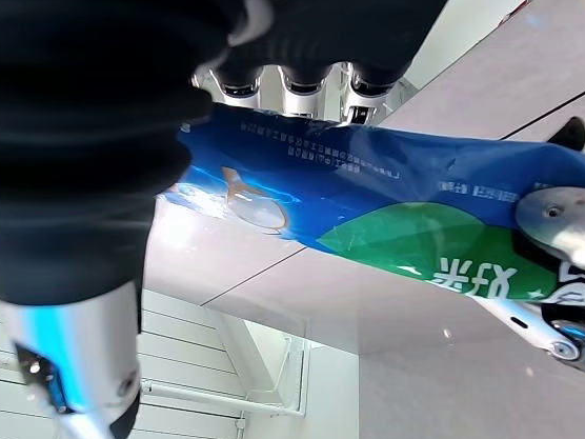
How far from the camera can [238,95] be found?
15.7cm

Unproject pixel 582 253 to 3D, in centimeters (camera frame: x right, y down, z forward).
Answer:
(9.1, 1.1, 11.0)

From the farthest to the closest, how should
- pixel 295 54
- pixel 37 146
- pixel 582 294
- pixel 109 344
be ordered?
pixel 582 294, pixel 295 54, pixel 109 344, pixel 37 146

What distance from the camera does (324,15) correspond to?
0.076 metres

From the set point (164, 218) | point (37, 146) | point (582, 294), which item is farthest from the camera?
point (164, 218)

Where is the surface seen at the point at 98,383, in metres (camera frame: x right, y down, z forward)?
(-0.043, 0.036, 0.068)

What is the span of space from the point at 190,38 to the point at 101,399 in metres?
0.076

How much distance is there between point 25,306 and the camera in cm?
5.7

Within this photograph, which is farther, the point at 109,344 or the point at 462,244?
the point at 462,244

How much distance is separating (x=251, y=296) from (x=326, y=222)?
115.6 centimetres

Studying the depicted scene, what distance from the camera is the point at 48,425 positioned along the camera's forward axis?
1.436 m

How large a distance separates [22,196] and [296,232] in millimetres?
104

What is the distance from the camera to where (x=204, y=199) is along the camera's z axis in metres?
0.145

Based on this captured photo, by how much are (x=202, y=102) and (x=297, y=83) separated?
9.9 centimetres

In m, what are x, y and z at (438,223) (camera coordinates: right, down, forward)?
(0.055, 0.002, 0.131)

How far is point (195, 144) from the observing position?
0.124 metres

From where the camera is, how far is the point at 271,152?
0.417 ft

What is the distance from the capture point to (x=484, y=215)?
128 mm

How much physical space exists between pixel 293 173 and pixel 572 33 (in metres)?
0.615

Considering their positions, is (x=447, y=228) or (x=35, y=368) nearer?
(x=35, y=368)

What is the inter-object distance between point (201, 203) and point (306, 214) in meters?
0.048

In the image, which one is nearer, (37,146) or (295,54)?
(37,146)

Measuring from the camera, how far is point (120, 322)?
70 millimetres
